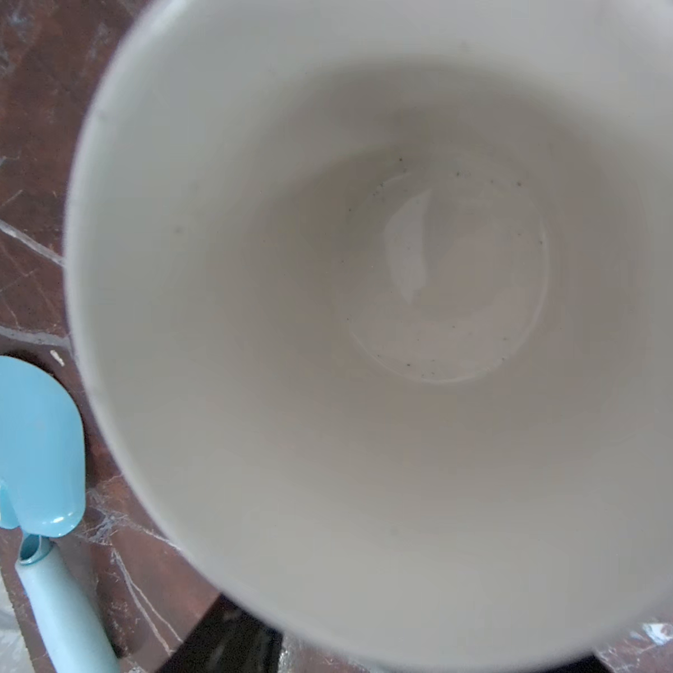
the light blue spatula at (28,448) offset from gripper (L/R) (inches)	6.8 left
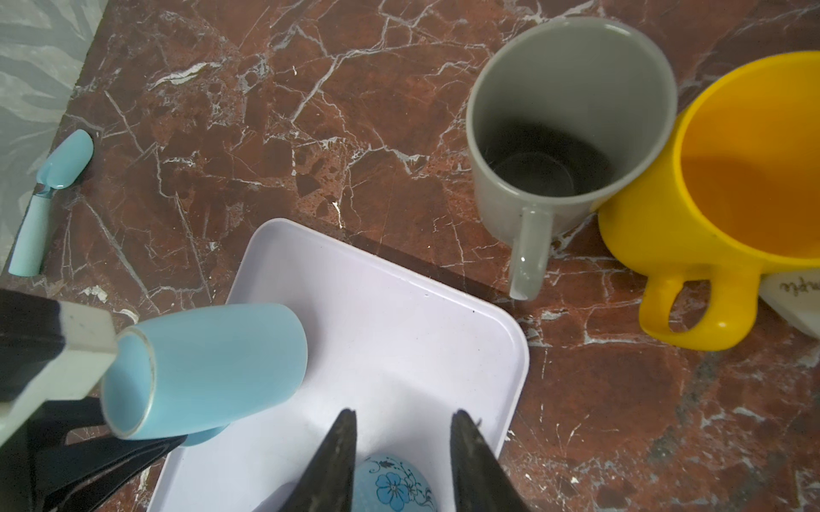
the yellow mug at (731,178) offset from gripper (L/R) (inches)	8.2 right
